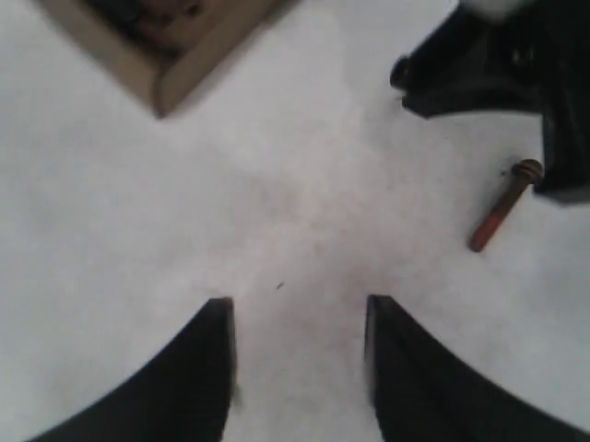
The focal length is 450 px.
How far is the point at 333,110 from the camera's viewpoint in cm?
29.9

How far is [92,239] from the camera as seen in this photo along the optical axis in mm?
258

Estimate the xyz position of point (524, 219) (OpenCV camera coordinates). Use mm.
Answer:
(157, 13, 317)

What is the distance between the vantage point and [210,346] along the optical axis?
0.090 meters

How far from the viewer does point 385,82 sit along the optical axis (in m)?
0.309

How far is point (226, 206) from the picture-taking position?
276 millimetres

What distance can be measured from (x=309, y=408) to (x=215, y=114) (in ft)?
0.608

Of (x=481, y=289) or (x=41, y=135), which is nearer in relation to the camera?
(x=41, y=135)

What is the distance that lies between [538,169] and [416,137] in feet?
0.299

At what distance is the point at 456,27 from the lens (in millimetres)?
216

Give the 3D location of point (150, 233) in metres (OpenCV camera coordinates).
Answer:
(-0.084, 0.019, 0.265)

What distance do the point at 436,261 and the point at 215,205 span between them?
5.83 inches

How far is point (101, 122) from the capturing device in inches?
10.54

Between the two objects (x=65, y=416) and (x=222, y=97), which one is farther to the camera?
(x=222, y=97)

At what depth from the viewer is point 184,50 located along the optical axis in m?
0.261

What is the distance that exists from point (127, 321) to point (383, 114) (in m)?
0.204

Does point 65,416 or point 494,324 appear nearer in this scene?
point 65,416

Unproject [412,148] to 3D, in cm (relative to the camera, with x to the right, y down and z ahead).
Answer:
(7.8, -3.5, 30.6)

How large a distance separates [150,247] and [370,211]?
137 millimetres

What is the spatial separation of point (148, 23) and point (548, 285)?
0.307 m

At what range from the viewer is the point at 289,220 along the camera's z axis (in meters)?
0.283
